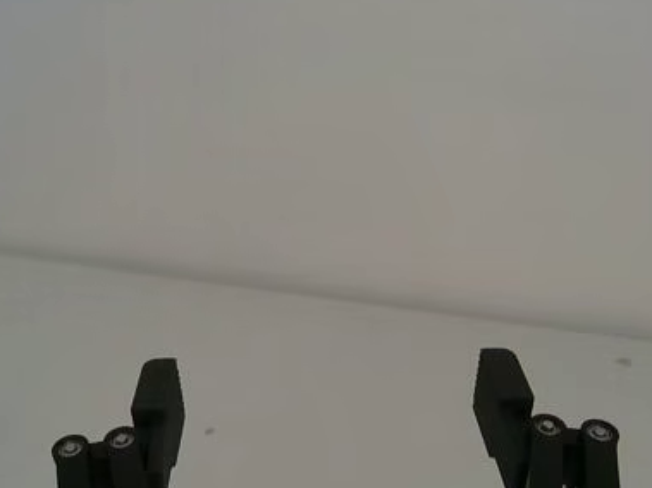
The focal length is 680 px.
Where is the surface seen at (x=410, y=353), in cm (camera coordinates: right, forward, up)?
(5.5, 43.7, -7.2)

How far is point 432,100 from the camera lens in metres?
0.412

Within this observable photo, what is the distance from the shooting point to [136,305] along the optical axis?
0.460 meters

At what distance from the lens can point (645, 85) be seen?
0.388 m

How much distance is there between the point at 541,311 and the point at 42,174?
0.362 meters

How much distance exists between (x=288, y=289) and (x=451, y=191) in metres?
0.138

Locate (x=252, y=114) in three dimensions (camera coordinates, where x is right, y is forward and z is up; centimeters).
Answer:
(-4.7, 43.4, 8.1)

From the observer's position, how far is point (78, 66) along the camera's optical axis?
17.10 inches

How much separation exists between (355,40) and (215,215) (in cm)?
15.2

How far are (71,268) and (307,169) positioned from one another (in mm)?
193

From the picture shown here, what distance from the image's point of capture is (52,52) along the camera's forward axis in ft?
1.417

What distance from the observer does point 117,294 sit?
46.8 cm

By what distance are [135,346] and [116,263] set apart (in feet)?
0.344

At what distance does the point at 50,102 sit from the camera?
0.448m

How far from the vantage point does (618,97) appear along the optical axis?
1.292 ft

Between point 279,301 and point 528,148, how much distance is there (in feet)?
0.634

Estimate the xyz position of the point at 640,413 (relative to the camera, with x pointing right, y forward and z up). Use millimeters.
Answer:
(186, 397, -101)

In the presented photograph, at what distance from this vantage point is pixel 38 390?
37.7 cm
